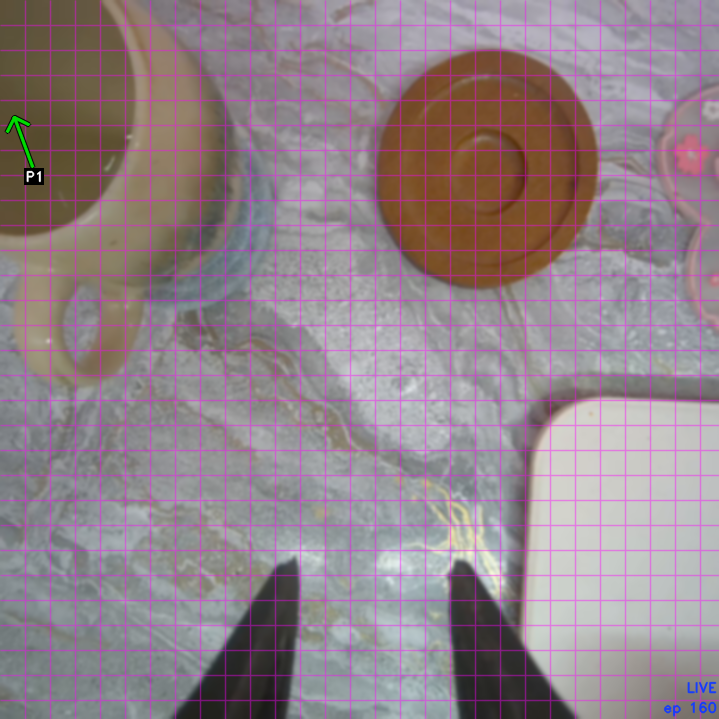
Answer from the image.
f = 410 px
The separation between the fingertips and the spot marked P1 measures 20.5 centimeters.
